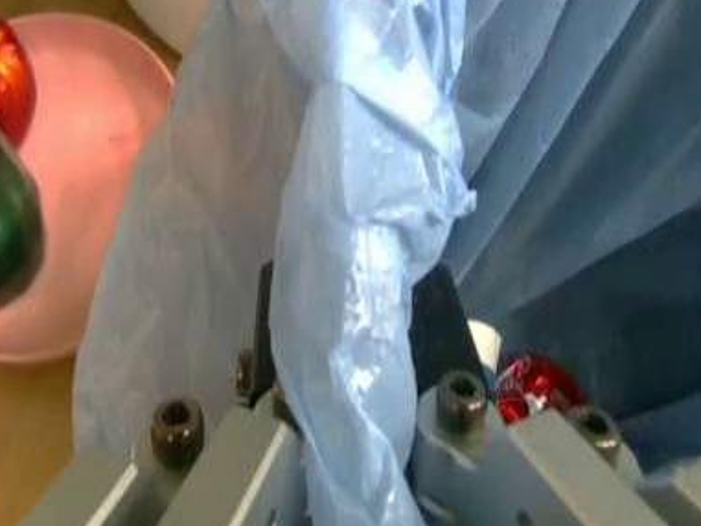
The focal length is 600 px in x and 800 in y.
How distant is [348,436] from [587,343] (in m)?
0.218

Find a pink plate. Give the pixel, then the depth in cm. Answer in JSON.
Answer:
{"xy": [80, 206], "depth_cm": 42.4}

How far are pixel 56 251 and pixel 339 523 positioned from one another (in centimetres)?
38.7

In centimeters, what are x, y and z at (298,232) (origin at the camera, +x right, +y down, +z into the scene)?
(-0.8, -0.4, 9.2)

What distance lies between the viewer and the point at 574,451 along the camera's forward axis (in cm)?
8.3

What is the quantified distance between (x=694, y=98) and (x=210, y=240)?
0.169 metres

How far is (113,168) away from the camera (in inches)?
17.19

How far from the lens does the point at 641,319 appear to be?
0.263 m

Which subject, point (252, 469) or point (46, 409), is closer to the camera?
point (252, 469)

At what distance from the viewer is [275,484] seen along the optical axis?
85 millimetres

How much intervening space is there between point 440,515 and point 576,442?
0.024 m

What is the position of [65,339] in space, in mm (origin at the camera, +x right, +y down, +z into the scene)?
(-191, 38, 384)

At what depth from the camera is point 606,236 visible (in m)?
0.244

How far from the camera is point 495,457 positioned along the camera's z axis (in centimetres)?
8.8

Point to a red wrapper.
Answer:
[536, 387]

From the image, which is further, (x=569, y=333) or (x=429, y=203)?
(x=569, y=333)

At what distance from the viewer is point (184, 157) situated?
0.487 ft

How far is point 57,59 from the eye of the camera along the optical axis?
447 mm

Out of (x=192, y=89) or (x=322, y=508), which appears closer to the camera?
(x=322, y=508)
